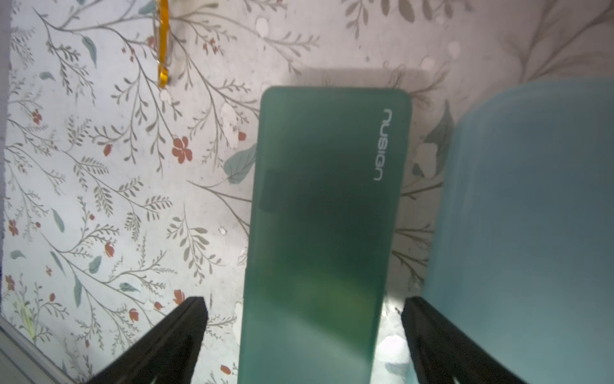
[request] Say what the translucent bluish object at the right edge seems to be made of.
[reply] It seems to be made of translucent plastic.
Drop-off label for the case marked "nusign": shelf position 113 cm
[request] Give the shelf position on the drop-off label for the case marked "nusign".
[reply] The shelf position on the label is 113 cm.
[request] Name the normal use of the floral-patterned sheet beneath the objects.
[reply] covering a surface
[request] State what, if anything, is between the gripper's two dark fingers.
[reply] a green case
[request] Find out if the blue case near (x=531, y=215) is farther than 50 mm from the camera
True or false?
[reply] true
